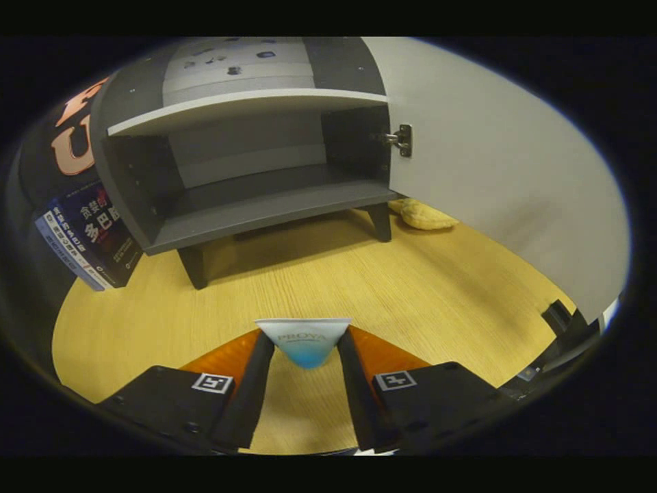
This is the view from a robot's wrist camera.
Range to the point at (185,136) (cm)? 37.2 centimetres.
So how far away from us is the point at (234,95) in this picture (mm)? 206 millimetres.
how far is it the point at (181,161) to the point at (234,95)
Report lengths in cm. 30.3 centimetres.
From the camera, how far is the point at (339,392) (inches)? 7.4 inches.
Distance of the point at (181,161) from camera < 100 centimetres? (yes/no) Yes.
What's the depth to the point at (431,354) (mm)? 220 millimetres.
